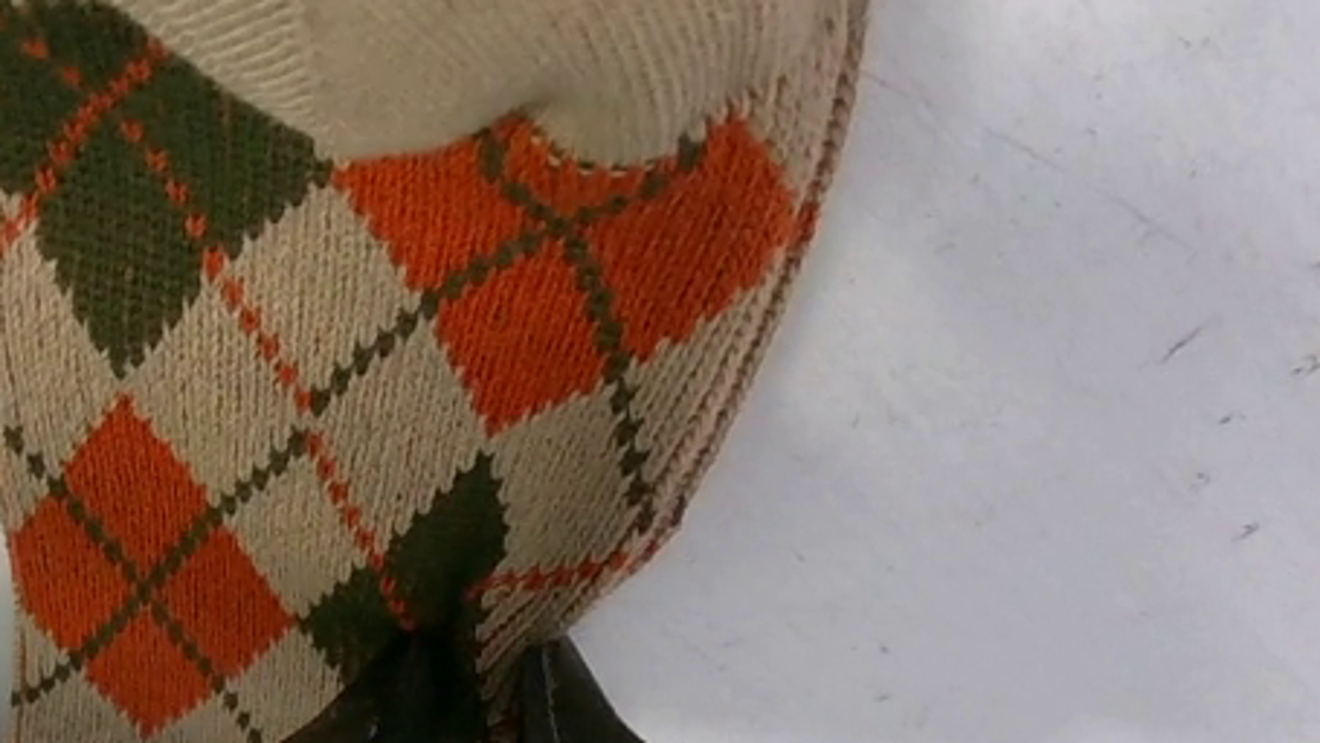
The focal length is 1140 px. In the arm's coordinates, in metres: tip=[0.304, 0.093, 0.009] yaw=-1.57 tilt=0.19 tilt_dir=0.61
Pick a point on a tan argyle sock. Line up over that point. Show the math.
Tan argyle sock: pixel (378, 152)
Going straight down, the gripper lands at: (481, 643)
Gap right in the picture ~ -0.006 m
Gap up in the picture ~ 0.069 m
Picture right, in the arm's axes = (cos(yaw), sin(yaw)) = (cos(-1.57), sin(-1.57)) = (0.001, -1.000)
Picture up, in the arm's axes = (-sin(yaw), cos(yaw)) = (1.000, 0.001)
Move = gap right * picture right + gap up * picture up = -0.006 * (0.001, -1.000) + 0.069 * (1.000, 0.001) = (0.069, 0.006) m
Target = tip + move = (0.304, 0.093) + (0.069, 0.006) = (0.373, 0.099) m
Distance to move = sqrt(0.069**2 + 0.006**2) = 0.069 m
Lined up before the move (within 0.02 m)? 0.069 >= 0.02, so no
